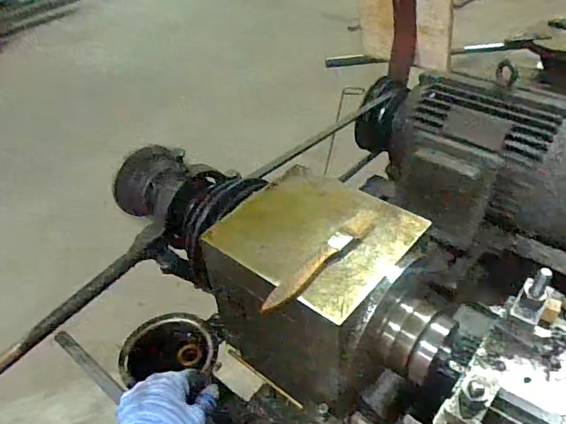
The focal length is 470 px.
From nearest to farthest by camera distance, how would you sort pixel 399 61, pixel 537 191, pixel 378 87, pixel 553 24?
1. pixel 537 191
2. pixel 378 87
3. pixel 399 61
4. pixel 553 24

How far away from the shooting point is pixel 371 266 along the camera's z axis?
416mm

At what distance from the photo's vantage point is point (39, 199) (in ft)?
2.348

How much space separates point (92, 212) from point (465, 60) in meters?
1.095

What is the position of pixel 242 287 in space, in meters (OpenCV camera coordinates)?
(-0.043, 0.081, 0.490)

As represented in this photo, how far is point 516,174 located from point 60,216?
68.9cm

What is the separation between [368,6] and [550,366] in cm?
76.6

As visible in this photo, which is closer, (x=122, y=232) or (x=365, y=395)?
(x=365, y=395)

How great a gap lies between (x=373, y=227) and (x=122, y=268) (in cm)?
29.2

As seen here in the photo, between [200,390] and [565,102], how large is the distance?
58.2 cm

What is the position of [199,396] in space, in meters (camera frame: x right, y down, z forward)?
(-0.088, 0.195, 0.482)

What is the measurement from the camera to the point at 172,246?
23.00 inches

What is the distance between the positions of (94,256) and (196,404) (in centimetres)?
49.6

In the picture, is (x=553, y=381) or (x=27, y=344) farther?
(x=27, y=344)

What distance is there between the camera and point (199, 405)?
460mm

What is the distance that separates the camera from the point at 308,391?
481 mm

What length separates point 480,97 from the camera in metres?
0.653

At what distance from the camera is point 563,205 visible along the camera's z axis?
584mm

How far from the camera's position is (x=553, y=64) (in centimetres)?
125.4

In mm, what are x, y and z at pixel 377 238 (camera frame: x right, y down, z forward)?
(89, 26, 441)

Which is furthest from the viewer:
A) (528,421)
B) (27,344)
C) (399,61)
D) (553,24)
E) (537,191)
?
(553,24)

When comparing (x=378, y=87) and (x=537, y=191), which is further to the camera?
(x=378, y=87)

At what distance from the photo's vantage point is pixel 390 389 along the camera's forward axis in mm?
534
